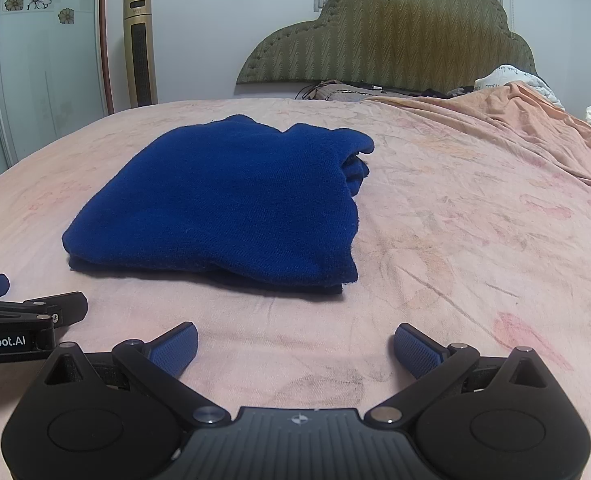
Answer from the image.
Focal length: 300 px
### In this picture, how far from the camera is the garment seen at [229, 207]?
7.4 in.

### How far back from the lens is the spot at pixel [290, 68]?
52.0 in.

### How far off is the spot at pixel [120, 37] from whoever took this picture?
44.6 in.

